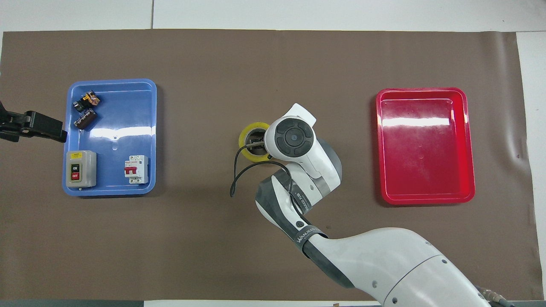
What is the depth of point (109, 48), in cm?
89.0
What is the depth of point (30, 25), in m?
0.914
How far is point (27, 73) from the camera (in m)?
0.886
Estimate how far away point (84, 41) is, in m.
0.896
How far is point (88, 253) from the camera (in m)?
0.817
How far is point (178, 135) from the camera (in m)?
0.868
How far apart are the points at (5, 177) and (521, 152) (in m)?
1.501
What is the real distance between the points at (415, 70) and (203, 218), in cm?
76.8
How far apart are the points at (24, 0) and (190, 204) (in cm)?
83.9
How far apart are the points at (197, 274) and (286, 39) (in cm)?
73.5
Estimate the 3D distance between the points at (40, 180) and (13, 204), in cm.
10.4
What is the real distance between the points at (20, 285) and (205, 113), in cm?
69.9
